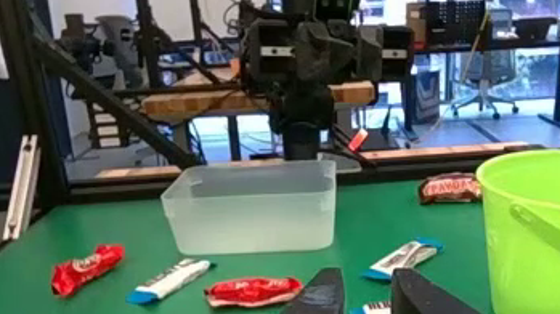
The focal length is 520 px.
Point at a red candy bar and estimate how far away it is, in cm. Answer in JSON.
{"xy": [76, 273], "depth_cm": 50.0}
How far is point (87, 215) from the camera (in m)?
0.71
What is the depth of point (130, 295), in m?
0.48
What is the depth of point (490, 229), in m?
0.39
